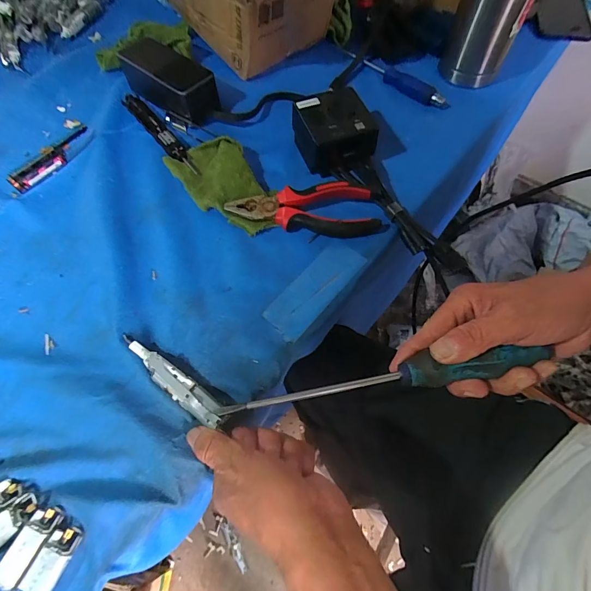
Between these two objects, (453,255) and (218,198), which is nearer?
(218,198)

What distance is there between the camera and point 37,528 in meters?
0.242

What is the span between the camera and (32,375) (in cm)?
29.9

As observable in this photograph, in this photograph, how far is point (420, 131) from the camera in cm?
43.5

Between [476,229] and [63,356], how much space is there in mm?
894

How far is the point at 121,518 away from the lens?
250 millimetres

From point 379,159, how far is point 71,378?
1.248 feet

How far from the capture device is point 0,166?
0.418 m

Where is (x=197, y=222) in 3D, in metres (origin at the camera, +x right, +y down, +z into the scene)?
(-0.105, -0.078, 0.378)

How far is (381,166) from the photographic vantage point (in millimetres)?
408

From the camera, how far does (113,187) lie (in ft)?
1.282

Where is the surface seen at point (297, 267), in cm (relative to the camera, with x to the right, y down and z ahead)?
(0.2, -2.7, 35.0)

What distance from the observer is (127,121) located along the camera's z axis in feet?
1.458

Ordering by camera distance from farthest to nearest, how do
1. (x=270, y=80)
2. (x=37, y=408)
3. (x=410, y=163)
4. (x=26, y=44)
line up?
1. (x=26, y=44)
2. (x=270, y=80)
3. (x=410, y=163)
4. (x=37, y=408)

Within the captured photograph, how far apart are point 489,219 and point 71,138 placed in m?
0.864

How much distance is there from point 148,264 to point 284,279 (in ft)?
0.450

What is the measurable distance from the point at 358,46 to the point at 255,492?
55.2cm

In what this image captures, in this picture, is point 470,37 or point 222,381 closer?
point 222,381

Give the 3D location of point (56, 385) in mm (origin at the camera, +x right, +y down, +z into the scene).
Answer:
(-199, 75, 294)

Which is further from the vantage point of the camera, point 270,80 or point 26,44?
point 26,44

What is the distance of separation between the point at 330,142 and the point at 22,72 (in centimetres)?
46.9

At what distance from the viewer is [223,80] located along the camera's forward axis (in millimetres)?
470

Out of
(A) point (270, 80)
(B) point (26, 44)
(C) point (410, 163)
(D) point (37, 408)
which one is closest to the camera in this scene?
(D) point (37, 408)
